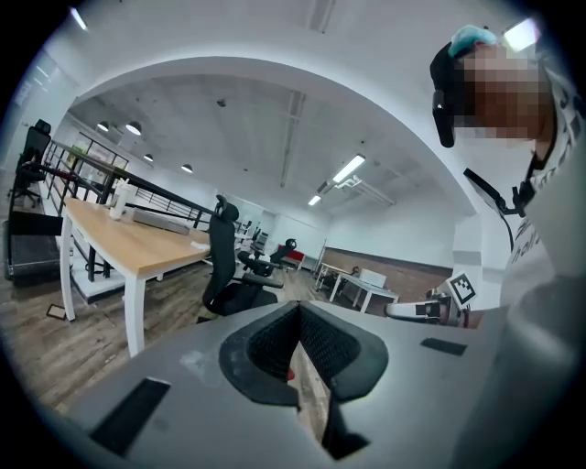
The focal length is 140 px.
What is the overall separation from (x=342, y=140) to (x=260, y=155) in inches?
114.71

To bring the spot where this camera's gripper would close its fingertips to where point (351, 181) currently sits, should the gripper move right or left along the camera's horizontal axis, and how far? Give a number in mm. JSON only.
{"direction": "right", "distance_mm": 1263}

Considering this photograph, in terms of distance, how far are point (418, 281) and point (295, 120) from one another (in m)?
3.899

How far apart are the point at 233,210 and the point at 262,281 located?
70.4cm

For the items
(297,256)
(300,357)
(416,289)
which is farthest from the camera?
(297,256)

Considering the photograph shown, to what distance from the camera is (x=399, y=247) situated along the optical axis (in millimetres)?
2496

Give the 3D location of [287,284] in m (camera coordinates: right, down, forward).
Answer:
(-0.189, 1.270, 3.316)

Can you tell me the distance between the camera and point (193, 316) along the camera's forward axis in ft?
3.340

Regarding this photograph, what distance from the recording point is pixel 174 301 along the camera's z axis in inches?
41.10

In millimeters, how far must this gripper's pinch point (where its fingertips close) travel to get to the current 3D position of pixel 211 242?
860

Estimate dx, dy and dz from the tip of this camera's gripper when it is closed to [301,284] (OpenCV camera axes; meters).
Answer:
(0.164, 1.388, 3.656)

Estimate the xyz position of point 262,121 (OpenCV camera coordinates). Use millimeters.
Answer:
(-807, -2723, 2780)

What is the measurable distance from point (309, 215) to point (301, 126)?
12.577 feet

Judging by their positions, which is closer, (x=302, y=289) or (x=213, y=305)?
(x=213, y=305)

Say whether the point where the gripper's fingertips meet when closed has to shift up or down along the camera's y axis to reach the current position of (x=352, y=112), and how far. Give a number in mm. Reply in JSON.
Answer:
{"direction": "up", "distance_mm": 2120}

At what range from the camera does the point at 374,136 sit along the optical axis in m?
2.069

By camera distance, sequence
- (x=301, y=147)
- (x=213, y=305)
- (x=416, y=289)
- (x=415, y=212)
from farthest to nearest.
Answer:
1. (x=301, y=147)
2. (x=415, y=212)
3. (x=416, y=289)
4. (x=213, y=305)

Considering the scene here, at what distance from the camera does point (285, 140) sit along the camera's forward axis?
122.97 inches

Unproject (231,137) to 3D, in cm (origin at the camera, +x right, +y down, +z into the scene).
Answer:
(-209.3, -311.1, 374.9)

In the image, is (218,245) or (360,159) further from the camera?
(360,159)

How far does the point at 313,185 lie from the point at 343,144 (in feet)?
8.063

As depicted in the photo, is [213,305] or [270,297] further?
[270,297]

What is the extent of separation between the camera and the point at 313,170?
163.03 inches

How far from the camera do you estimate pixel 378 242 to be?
3.182m

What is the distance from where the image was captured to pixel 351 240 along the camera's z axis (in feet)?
14.425

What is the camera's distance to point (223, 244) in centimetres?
96.6

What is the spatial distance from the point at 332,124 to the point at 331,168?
1.459 metres
